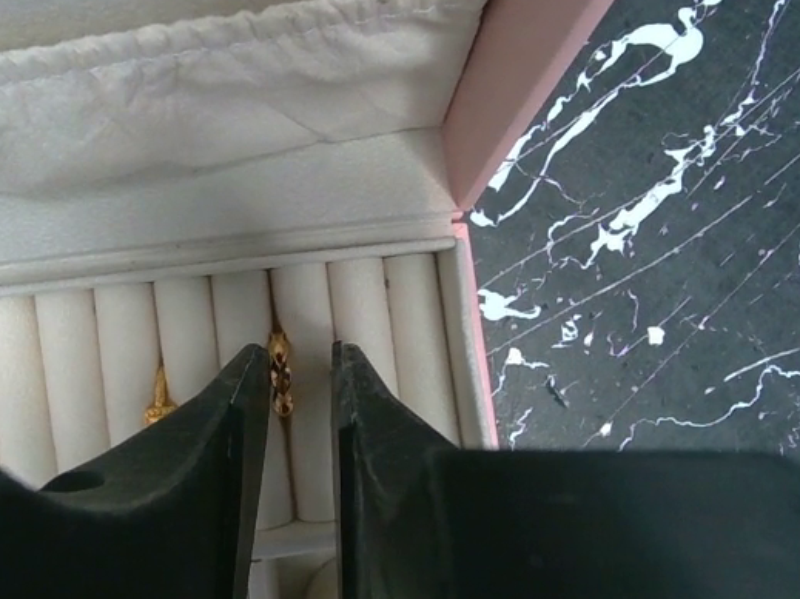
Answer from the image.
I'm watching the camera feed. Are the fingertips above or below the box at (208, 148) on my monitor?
Below

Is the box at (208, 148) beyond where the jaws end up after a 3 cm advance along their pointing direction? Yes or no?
No

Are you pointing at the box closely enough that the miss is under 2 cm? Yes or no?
No

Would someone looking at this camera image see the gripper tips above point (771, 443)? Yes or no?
Yes

